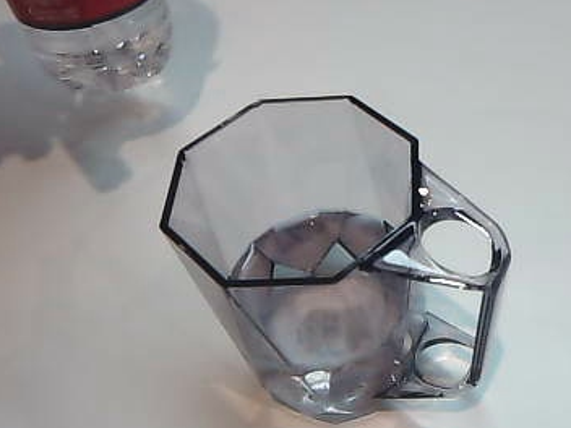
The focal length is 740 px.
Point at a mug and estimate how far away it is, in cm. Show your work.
Position in the image: (304, 208)
Endpoints: (250, 106), (438, 396)
Size in pixels = sqrt((438 - 250)^2 + (396 - 106)^2) = 346 px
True size: about 12.4 cm
Distance = focal length * true size / size in pixels = 740 * 12.4 / 346 = 26.5 cm
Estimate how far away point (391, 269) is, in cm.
20.3
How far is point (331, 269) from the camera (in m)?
0.30
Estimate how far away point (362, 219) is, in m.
0.28
